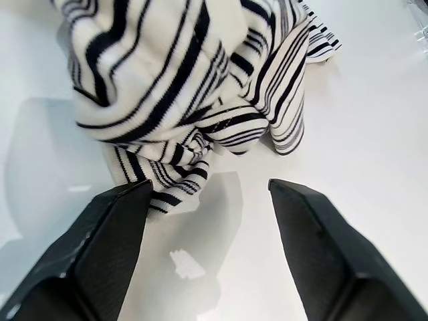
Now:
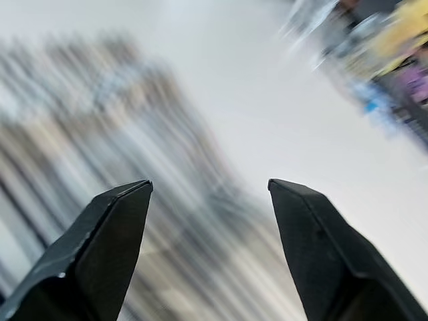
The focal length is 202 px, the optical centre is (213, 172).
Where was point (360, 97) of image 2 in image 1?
out of view
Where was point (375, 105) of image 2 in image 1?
out of view
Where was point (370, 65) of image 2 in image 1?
out of view
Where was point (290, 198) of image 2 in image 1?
on the gripper
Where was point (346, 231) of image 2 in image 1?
on the gripper
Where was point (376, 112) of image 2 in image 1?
out of view
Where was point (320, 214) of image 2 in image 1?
on the gripper
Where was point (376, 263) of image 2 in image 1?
on the gripper
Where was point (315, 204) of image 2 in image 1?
on the gripper
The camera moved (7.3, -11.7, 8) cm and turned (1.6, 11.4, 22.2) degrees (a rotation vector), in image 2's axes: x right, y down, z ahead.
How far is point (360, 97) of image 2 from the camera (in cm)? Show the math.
In image 1: out of view, so can't triangulate
Depth by eye ~ 37.4 cm
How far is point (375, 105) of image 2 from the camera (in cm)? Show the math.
In image 1: out of view, so can't triangulate
Depth by eye ~ 39.2 cm
